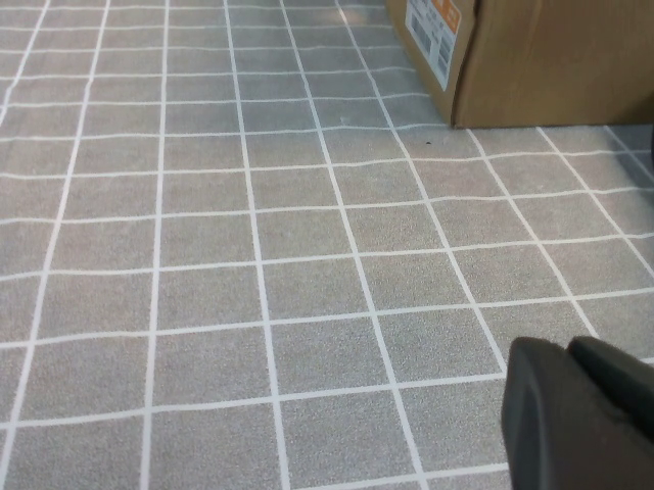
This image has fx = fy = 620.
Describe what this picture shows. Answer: A grey-brown surface with a grid of white lines stretches away from the camera, with a cardboard box at the top right and a dark object at the bottom right.
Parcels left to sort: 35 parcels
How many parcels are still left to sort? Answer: 35 parcels
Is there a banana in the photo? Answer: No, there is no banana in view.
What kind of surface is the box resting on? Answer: It is on a flat grey-brown surface marked with a white grid.
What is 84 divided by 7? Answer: 12
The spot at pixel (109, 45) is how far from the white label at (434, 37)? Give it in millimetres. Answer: ~239 millimeters.
